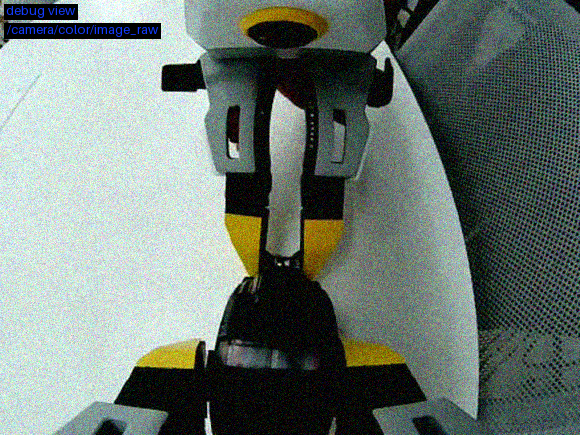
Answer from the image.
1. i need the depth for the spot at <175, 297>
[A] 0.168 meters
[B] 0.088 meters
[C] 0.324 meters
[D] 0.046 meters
A
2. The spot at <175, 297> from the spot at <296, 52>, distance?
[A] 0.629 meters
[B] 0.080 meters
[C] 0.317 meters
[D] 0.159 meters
D
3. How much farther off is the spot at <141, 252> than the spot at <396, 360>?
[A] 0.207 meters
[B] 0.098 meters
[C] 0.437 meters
B
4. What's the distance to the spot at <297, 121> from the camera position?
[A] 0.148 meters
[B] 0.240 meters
B
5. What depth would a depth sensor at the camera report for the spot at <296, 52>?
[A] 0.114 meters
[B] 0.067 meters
A
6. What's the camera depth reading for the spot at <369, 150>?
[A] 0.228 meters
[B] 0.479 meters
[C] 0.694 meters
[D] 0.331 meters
A
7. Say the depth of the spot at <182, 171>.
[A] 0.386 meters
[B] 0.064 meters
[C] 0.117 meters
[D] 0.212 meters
D
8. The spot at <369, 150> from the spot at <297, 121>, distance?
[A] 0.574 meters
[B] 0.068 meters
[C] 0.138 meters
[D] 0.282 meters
B
